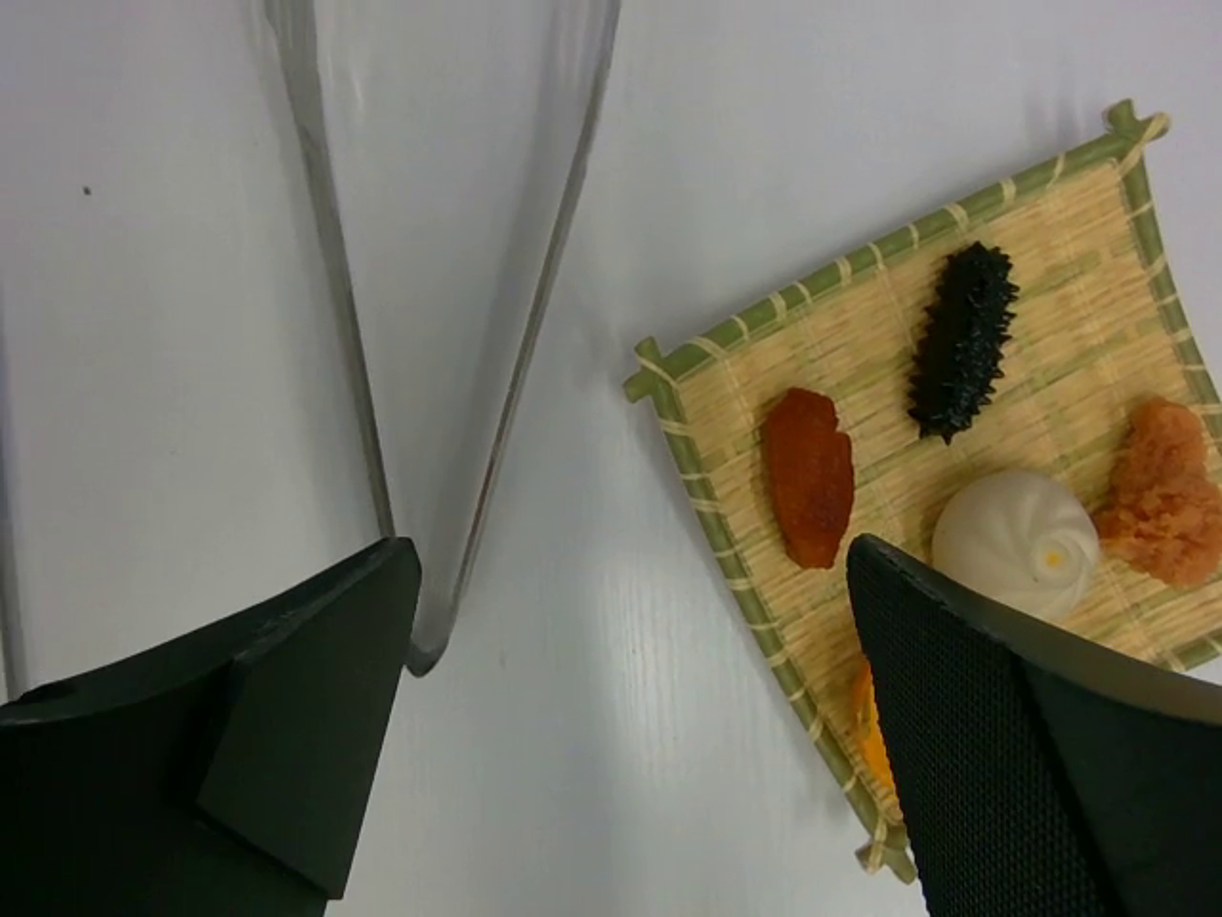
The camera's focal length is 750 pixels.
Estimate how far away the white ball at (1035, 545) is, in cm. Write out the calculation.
Physical size: about 5.5 cm
Endpoints: (950, 503), (1093, 574)
Size in pixels = sqrt((1093 - 950)^2 + (574 - 503)^2) = 160 px
Distance = focal length * physical size / size in pixels = 750 * 5.5 / 160 = 25.8 cm
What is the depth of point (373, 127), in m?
0.273
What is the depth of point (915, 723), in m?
0.114
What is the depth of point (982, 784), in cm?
9.2
